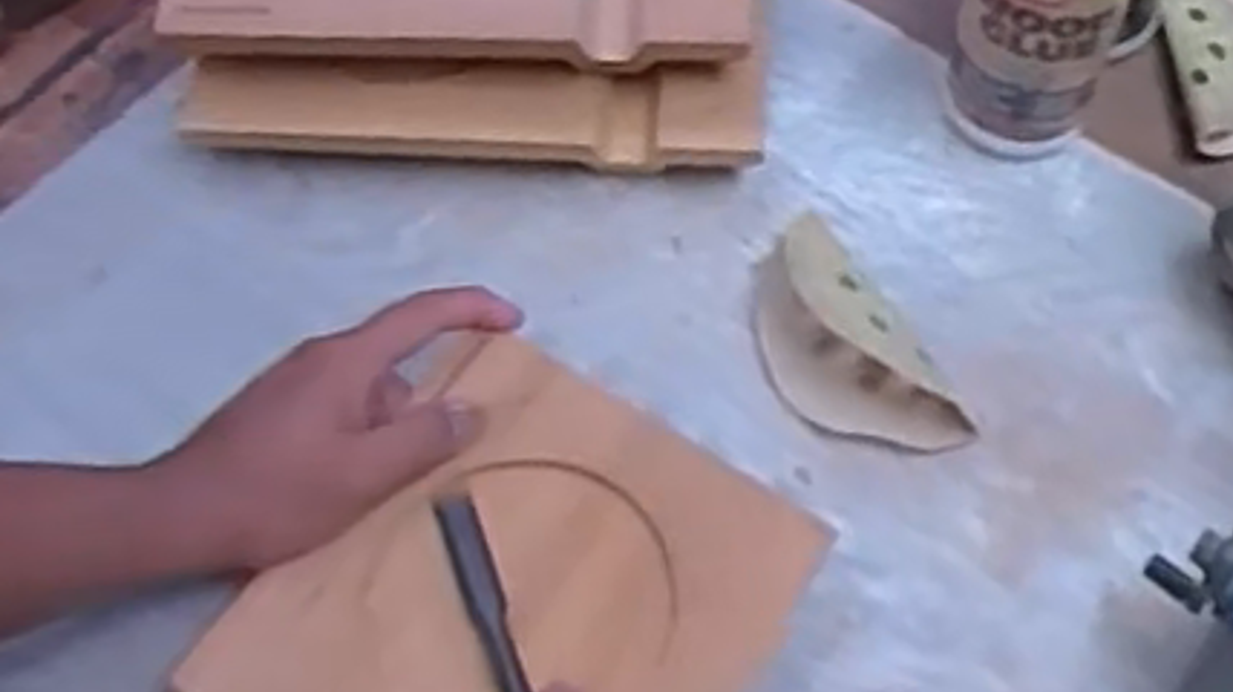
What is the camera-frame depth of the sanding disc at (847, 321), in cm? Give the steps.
Opposite edges: (787, 224), (962, 445)
True span across the view ≈ 11.9 cm
Span in the image = √((962 − 787)² + (445 − 224)²) = 282 px
Focal length ≈ 1730 px
Depth = focal length × true span ÷ span in the image = 1730 × 11.9 ÷ 282 = 73.0 cm
